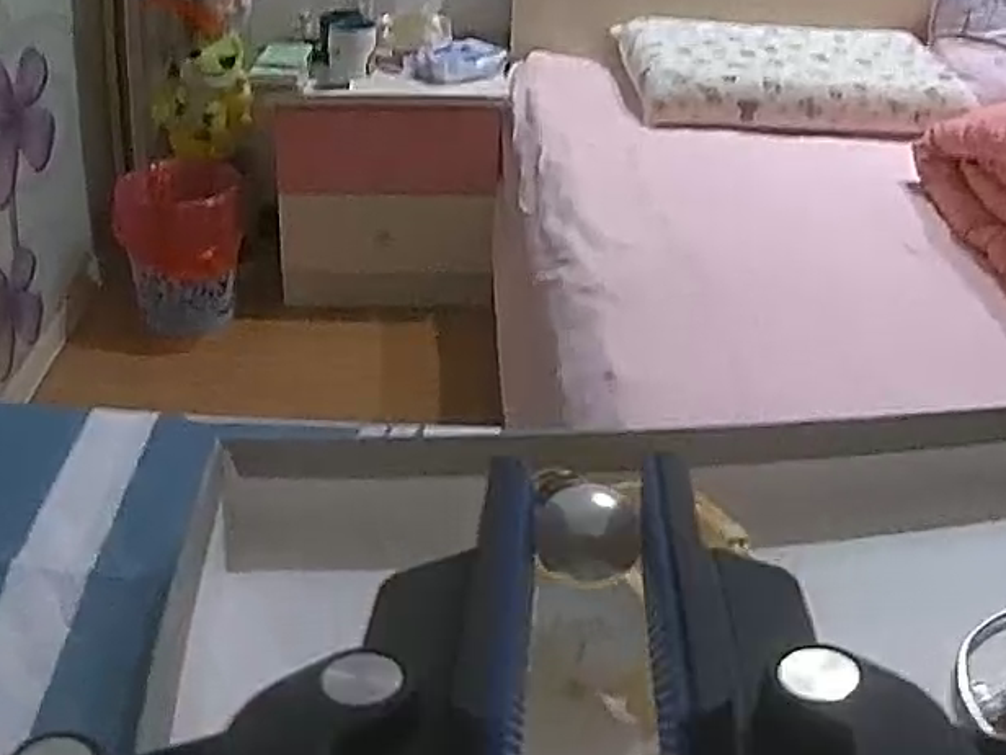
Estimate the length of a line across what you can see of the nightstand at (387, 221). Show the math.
True size ≈ 46.3 cm
Opposite edges: (386, 75), (389, 307)
Apparent size = sqrt((389 - 386)^2 + (307 - 75)^2) = 232 px
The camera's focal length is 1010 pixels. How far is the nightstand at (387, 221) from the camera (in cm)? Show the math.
Depth = focal length * true size / apparent size = 1010 * 46.3 / 232 = 201.6 cm
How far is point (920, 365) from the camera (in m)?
1.057
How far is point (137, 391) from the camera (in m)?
1.654
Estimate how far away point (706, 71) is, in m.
1.770
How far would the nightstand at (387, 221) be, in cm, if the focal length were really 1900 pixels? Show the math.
Depth = focal length * true size / apparent size = 1900 * 46.3 / 232 = 379.2 cm
